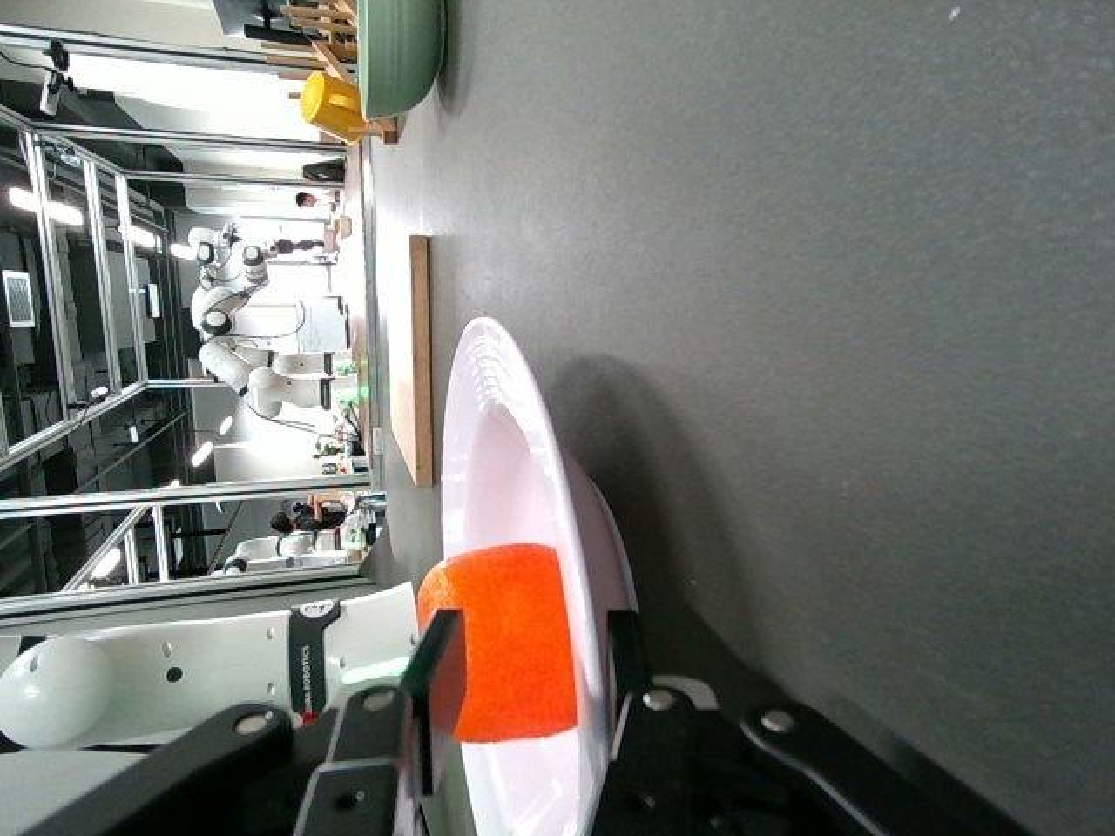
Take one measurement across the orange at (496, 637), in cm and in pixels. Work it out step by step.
Actual size ≈ 6.0 cm
Endpoints: (482, 548), (512, 739)
Size in the image = √((512 − 482)² + (739 − 548)²) = 193 px
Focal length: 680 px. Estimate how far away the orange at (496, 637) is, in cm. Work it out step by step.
Distance = focal length × actual size ÷ size in the image = 680 × 6.0 ÷ 193 = 21.1 cm
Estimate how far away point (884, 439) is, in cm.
10.8
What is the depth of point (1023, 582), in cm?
8.7
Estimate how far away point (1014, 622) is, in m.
0.088
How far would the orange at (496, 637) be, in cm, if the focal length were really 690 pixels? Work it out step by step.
Distance = focal length × actual size ÷ size in the image = 690 × 6.0 ÷ 193 = 21.5 cm
